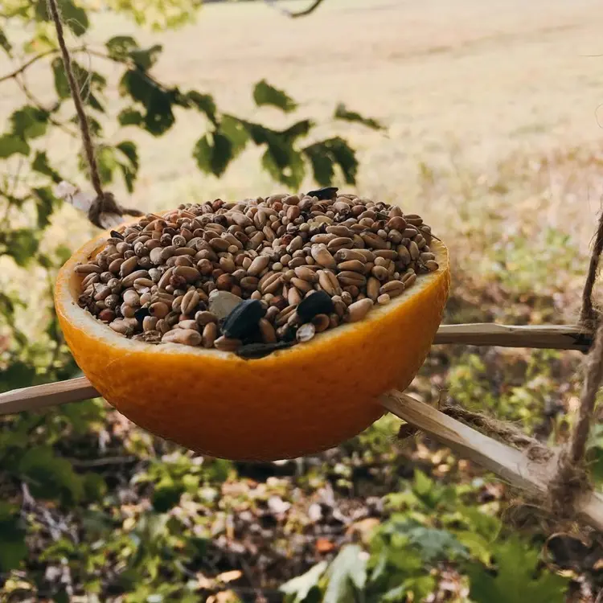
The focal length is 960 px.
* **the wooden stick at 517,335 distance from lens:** 8.7 inches
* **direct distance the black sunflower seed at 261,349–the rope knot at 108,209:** 4.2 inches
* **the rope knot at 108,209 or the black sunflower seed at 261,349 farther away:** the rope knot
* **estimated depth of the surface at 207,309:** 7.9 inches
